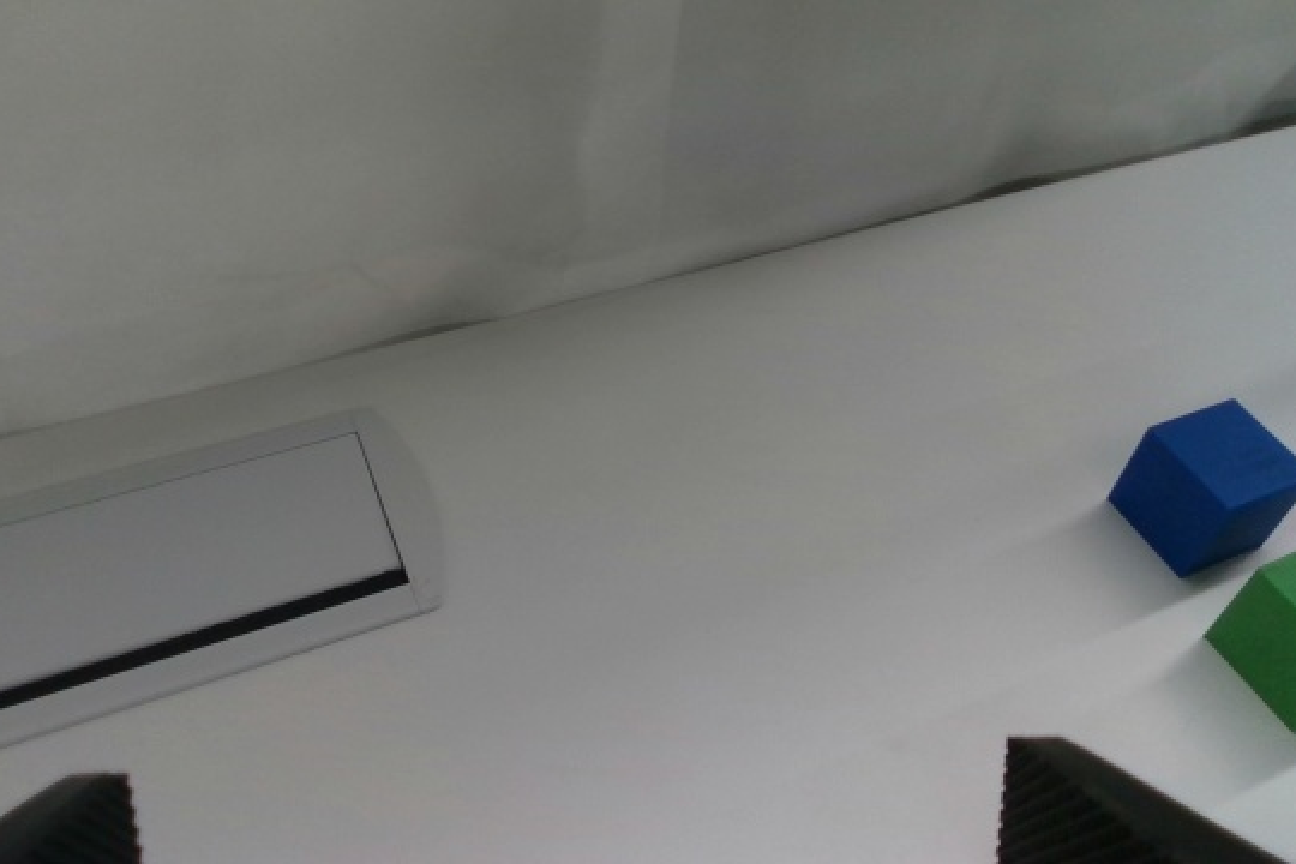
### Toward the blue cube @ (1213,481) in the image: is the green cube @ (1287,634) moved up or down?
up

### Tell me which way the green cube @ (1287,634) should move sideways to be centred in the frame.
left

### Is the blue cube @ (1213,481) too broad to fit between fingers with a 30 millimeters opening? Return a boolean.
true

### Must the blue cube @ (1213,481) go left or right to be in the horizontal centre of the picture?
left

